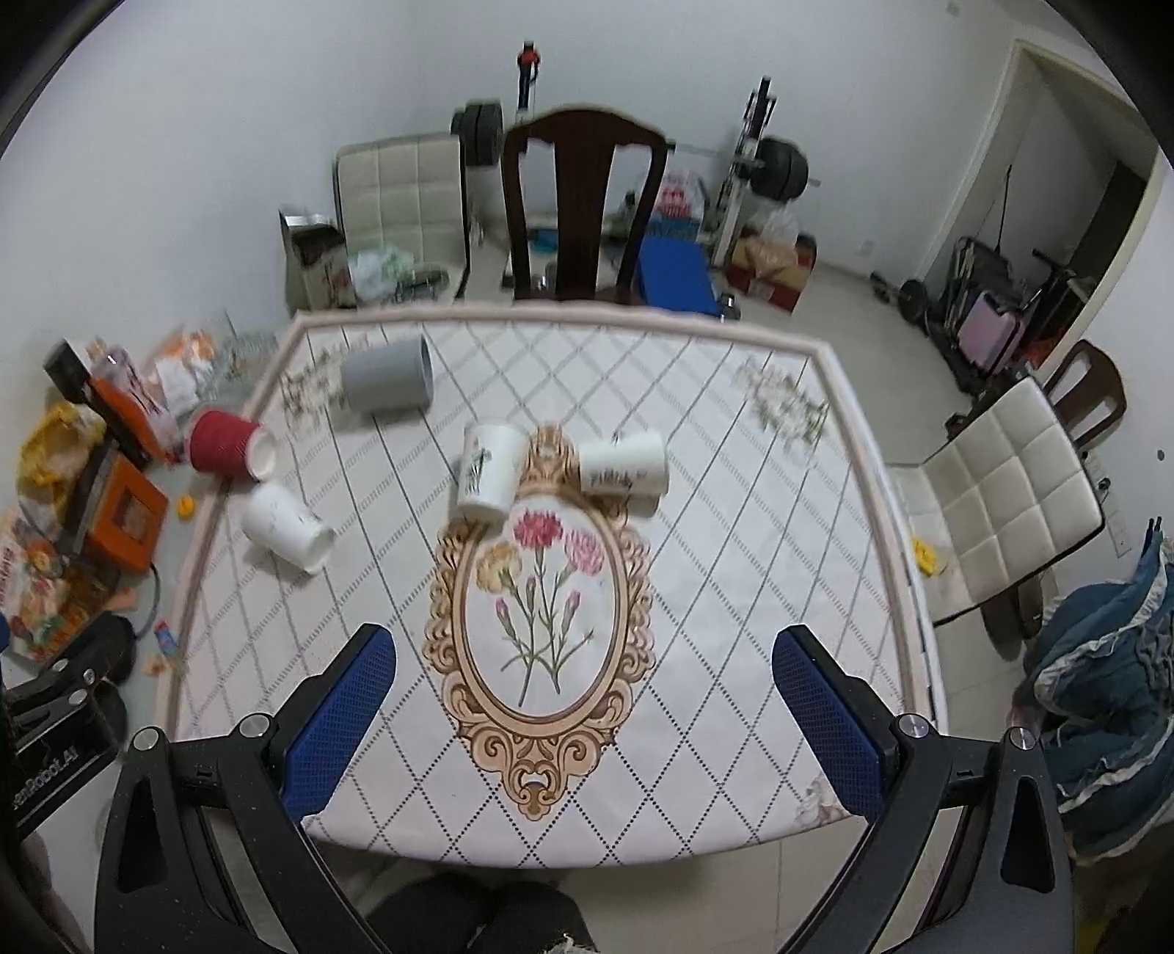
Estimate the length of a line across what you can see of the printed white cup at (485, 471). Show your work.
Physical span ≈ 6.3 cm
Edge pixels: (458, 465), (518, 479)
Span in the image = sqrt((518 - 458)^2 + (479 - 465)^2) = 62 px
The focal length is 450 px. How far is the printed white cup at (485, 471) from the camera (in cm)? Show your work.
Depth = focal length * physical span / span in the image = 450 * 6.3 / 62 = 45.7 cm
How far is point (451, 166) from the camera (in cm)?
100.1
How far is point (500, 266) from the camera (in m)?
1.932
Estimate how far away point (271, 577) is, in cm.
40.6
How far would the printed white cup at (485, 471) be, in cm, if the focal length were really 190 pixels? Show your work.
Depth = focal length * physical span / span in the image = 190 * 6.3 / 62 = 19.3 cm
